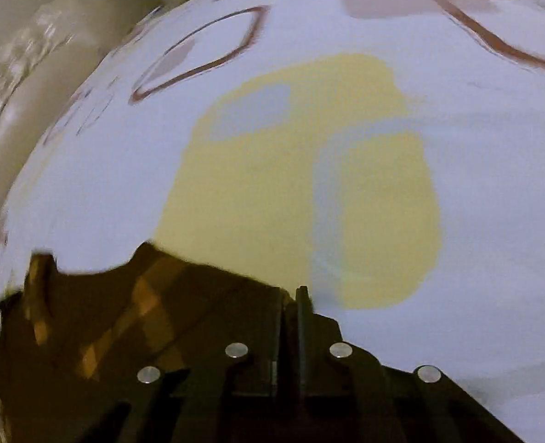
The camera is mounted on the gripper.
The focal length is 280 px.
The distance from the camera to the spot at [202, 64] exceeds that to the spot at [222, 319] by 22.6 centimetres.
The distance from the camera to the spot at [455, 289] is 10.2 centimetres.
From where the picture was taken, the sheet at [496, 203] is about 11.0 centimetres away.
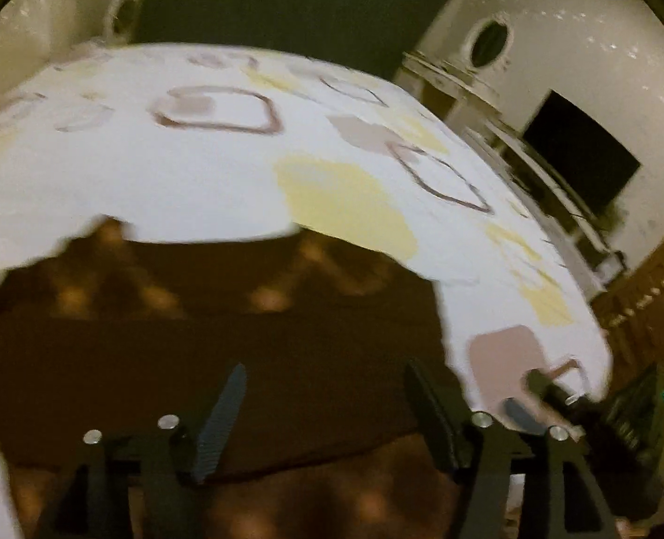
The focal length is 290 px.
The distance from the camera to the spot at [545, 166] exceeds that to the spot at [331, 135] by 77.3 centimetres.
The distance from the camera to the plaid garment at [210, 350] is 18.1 centimetres.
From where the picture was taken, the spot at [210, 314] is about 20.0 centimetres away.
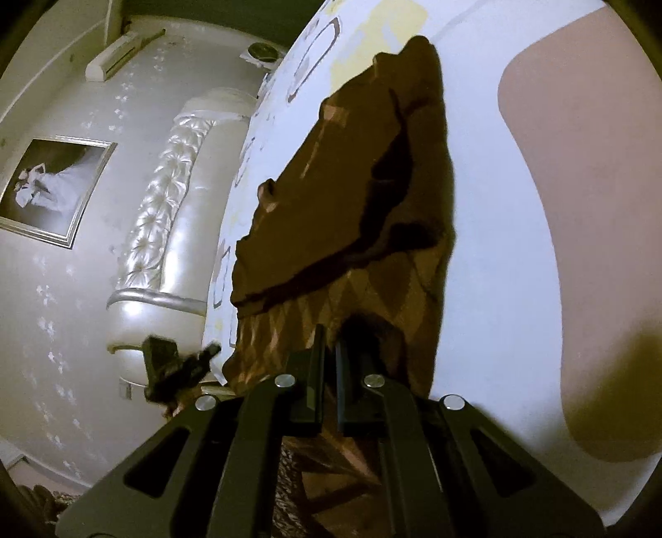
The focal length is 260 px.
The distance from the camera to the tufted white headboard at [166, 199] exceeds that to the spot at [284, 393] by 109.6 centimetres.
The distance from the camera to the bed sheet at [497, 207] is 8.9 centimetres.
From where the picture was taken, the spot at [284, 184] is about 31.8 centimetres away.
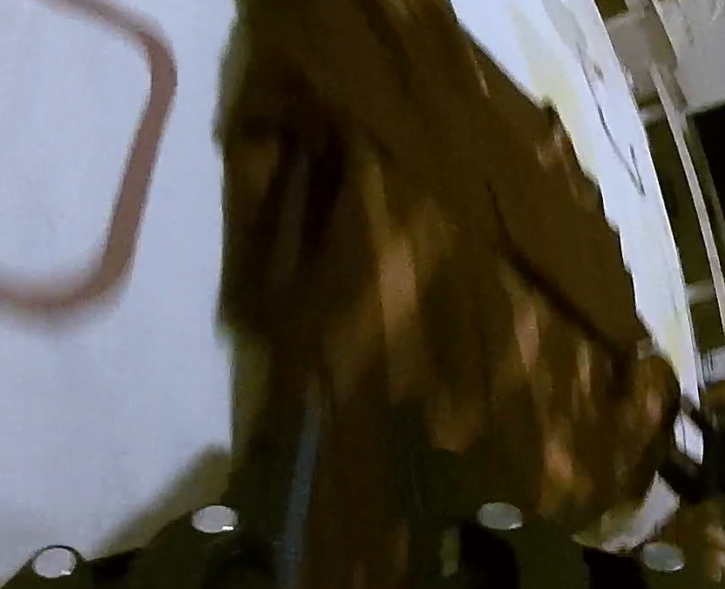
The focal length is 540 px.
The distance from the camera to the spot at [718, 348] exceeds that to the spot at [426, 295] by 133.0 centimetres.
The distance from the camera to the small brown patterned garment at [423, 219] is 17.2 centimetres.
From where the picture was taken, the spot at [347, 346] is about 14.0 centimetres away.
